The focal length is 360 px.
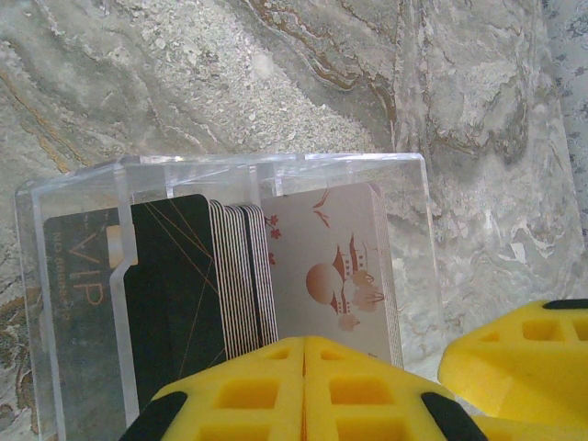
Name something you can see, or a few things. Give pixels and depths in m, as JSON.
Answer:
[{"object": "card box", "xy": [409, 239], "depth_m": 0.228}, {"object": "pale card", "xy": [331, 265], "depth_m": 0.106}]

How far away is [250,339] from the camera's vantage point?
9.3 cm

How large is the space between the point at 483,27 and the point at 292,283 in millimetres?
353

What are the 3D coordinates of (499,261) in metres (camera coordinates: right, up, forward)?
(0.176, -0.035, 0.314)

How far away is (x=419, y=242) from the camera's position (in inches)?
9.31

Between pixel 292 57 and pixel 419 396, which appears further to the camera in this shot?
pixel 292 57

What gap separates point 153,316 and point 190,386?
0.115ft

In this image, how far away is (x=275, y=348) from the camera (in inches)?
3.19

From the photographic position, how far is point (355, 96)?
0.209m

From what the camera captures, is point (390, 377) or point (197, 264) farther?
point (197, 264)

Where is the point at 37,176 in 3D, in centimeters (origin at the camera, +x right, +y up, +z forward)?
(-8.0, 1.4, 11.0)

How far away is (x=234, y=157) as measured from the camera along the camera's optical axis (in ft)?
0.493

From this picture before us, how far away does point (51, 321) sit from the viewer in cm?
10.9

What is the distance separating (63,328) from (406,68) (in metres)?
0.243

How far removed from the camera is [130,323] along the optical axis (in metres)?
0.097

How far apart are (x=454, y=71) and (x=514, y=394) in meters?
0.262

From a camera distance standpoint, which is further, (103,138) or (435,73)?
(435,73)

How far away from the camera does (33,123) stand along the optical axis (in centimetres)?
11.0
